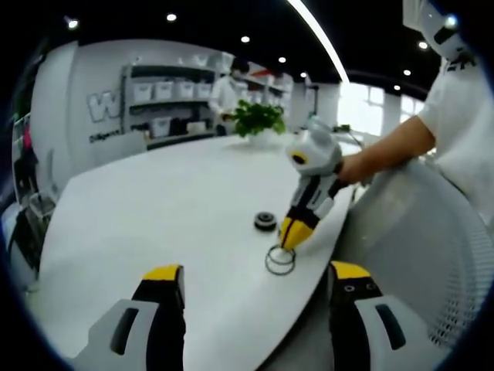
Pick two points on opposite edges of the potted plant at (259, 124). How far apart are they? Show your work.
True size ≈ 32.1 cm
Edge pixels: (232, 119), (285, 129)
Size in pixels = √((285 − 232)² + (129 − 119)²) = 54 px
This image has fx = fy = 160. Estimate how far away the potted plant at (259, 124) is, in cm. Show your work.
Distance = focal length × true size / size in pixels = 160 × 32.1 / 54 = 95.1 cm
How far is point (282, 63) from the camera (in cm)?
362.3
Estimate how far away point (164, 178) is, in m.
0.53
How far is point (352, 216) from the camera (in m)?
0.35
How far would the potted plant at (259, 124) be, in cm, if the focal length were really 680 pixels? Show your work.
Distance = focal length × true size / size in pixels = 680 × 32.1 / 54 = 404.2 cm
